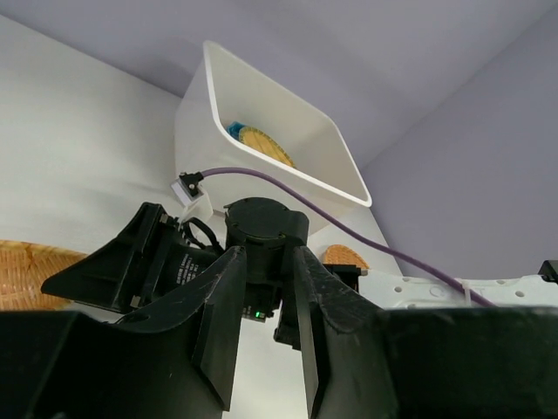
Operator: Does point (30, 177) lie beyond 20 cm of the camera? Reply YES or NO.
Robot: YES
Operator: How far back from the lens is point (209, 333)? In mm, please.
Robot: Looks like 78 mm.
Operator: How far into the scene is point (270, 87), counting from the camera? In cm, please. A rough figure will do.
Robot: That's 68 cm.
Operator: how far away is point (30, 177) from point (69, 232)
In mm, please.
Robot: ~85 mm
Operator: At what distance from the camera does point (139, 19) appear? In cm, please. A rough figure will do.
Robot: 60 cm.
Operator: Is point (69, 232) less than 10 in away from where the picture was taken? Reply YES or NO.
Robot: NO
